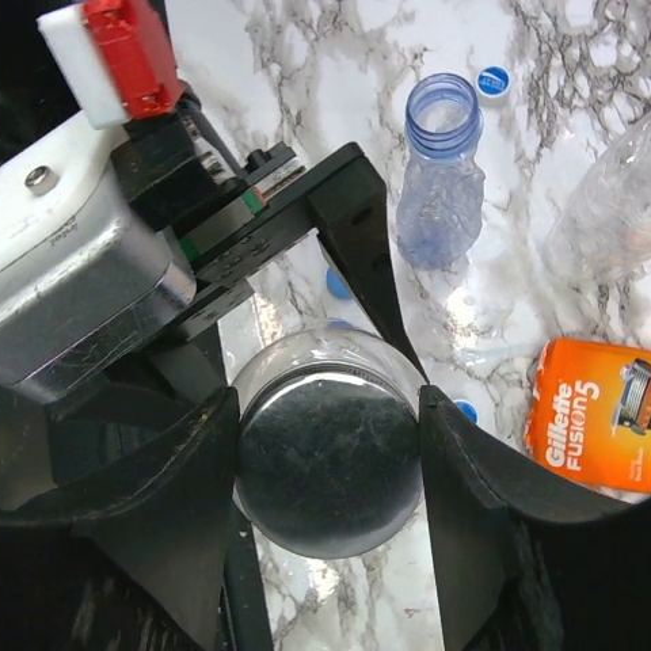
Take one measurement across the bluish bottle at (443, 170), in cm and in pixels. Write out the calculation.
Actual span ≈ 3.9 cm
Endpoints: (406, 168), (484, 174)
Span in pixels = √((484 − 406)² + (174 − 168)²) = 78 px
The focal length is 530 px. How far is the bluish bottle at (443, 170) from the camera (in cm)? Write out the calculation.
Depth = focal length × actual span / span in pixels = 530 × 3.9 / 78 = 26.5 cm
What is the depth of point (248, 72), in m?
0.471
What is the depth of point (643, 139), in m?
0.251
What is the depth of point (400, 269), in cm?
43.1
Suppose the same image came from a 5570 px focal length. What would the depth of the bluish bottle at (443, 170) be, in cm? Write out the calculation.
Depth = focal length × actual span / span in pixels = 5570 × 3.9 / 78 = 278.5 cm
